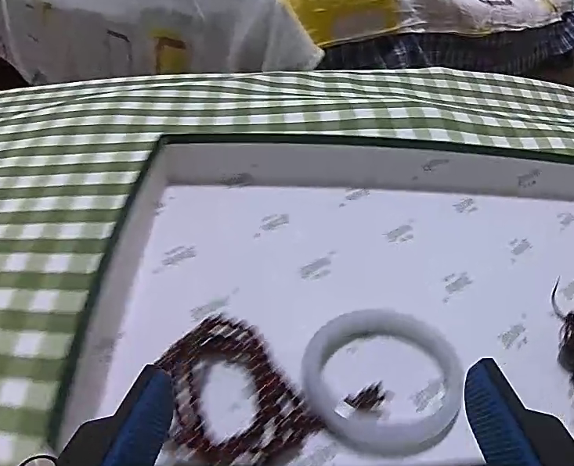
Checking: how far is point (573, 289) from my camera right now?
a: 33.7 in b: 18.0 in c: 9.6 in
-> c: 9.6 in
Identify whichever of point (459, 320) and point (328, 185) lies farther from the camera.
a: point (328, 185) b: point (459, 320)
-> a: point (328, 185)
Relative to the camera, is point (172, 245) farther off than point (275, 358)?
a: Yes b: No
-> a: Yes
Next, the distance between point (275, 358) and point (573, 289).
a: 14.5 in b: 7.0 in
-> b: 7.0 in
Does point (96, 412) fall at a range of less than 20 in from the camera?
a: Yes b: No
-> a: Yes
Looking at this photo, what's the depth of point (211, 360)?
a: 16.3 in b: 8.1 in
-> b: 8.1 in
